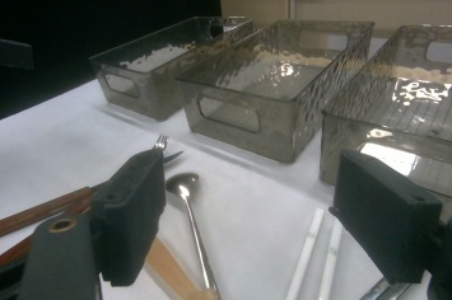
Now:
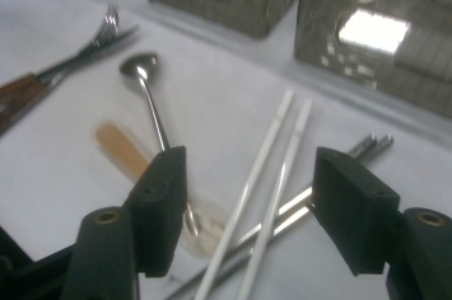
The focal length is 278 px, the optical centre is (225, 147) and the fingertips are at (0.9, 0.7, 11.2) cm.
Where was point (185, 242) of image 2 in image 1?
out of view
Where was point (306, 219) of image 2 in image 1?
out of view
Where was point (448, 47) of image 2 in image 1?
out of view
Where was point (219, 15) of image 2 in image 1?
[252, 144]
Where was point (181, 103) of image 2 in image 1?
[218, 218]
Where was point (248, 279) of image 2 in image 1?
out of view
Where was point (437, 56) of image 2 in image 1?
out of view
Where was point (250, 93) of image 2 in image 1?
[282, 211]
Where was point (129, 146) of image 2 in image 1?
[169, 258]
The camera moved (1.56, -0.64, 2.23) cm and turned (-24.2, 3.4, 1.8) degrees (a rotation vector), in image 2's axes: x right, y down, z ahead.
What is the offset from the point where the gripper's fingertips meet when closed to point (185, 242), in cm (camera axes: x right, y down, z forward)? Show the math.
In image 1: out of view, so can't triangulate
Estimated depth ~ 17.7 cm
Right of the camera = (x - centre x) * depth / focal length = (185 - 225) * 17.7 / 278 = -2.5 cm
Down from the camera = (y - centre y) * depth / focal length = (242 - 147) * 17.7 / 278 = 6.0 cm
Offset = (right, down, depth) - fingertips = (-2.5, 6.0, 17.7) - (0.9, 0.7, 11.2) = (-3.4, 5.3, 6.5) cm
Between the fingers? no
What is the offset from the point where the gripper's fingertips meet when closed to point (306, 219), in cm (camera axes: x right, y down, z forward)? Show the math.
In image 1: out of view, so can't triangulate
Estimated depth ~ 17.5 cm
Right of the camera = (x - centre x) * depth / focal length = (306 - 225) * 17.5 / 278 = 5.1 cm
Down from the camera = (y - centre y) * depth / focal length = (219 - 147) * 17.5 / 278 = 4.5 cm
Offset = (right, down, depth) - fingertips = (5.1, 4.5, 17.5) - (0.9, 0.7, 11.2) = (4.2, 3.8, 6.3) cm
Between the fingers? no
